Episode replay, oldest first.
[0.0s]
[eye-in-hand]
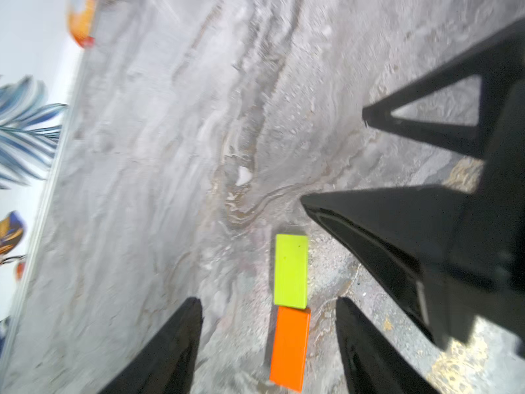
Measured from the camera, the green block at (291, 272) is 202 millimetres away.
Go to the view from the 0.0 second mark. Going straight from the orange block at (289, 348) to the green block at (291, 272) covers 62 millimetres.
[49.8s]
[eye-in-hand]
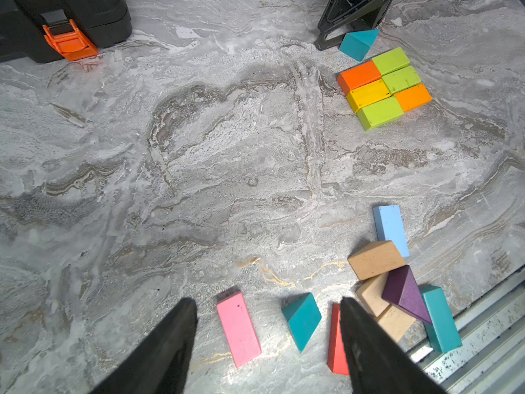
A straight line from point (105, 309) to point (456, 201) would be 458 millimetres long.
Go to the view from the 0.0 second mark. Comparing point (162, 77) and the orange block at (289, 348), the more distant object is point (162, 77).
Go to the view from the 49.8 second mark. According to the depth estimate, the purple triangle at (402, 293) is 231 millimetres from the camera.
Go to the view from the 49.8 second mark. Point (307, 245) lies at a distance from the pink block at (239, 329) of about 115 millimetres.
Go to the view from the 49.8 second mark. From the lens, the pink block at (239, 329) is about 239 millimetres away.
